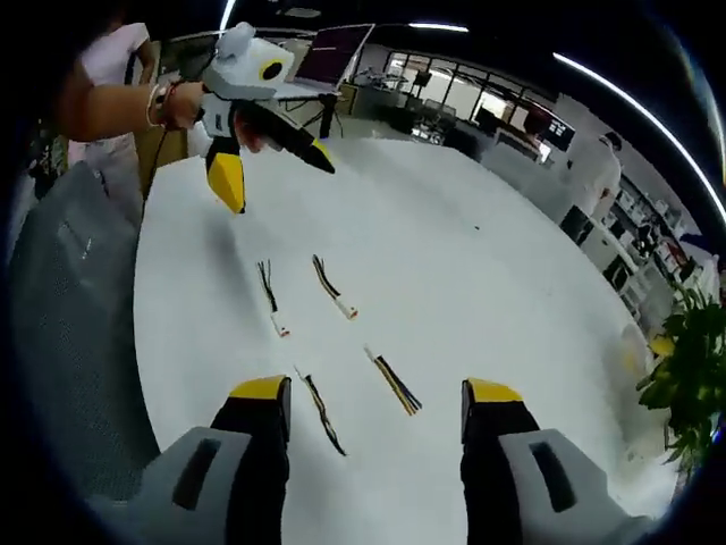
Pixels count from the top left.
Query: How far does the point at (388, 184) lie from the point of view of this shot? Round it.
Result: Looks like 0.49 m.
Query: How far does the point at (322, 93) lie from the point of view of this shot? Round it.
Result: Looks like 0.48 m.
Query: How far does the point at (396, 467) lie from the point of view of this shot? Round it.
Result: Looks like 0.16 m.
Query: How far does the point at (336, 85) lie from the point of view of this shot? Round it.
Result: Looks like 0.49 m.
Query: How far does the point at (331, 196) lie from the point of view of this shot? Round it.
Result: Looks like 0.40 m.
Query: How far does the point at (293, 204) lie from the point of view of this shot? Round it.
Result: Looks like 0.36 m.
